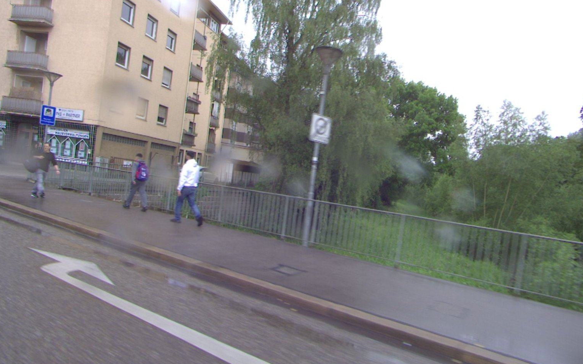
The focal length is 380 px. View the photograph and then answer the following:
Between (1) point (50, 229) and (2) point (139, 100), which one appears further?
(2) point (139, 100)

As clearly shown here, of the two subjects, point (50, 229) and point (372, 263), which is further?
point (372, 263)

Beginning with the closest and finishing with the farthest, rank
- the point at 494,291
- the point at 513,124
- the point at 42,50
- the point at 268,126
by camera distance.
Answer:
the point at 494,291
the point at 268,126
the point at 42,50
the point at 513,124

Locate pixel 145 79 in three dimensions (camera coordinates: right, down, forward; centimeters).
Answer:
(-1052, -711, 2822)

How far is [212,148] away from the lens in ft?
147

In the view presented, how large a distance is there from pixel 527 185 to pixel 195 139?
32.4 meters

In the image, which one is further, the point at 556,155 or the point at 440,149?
the point at 440,149

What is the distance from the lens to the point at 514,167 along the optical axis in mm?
30904

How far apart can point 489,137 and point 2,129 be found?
1532 inches

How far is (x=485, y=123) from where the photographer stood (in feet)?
114

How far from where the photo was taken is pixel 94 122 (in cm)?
2453

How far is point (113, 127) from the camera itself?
25719 millimetres

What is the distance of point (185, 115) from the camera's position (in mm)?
38624

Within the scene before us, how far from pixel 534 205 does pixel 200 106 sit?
3463 cm

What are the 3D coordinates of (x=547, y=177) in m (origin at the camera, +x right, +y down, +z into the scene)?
(22.21, -0.37, 31.62)

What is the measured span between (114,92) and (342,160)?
1559 centimetres

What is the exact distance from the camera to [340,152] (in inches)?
965

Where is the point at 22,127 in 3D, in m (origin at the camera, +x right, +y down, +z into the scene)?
(-18.50, -3.61, 27.33)

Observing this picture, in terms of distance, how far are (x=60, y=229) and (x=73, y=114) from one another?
64.6 feet

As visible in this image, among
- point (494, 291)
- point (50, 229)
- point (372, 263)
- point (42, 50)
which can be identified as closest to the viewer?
point (50, 229)

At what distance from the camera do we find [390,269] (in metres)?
19.9

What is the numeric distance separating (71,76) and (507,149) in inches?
1326

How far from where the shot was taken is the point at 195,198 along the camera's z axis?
9552 mm
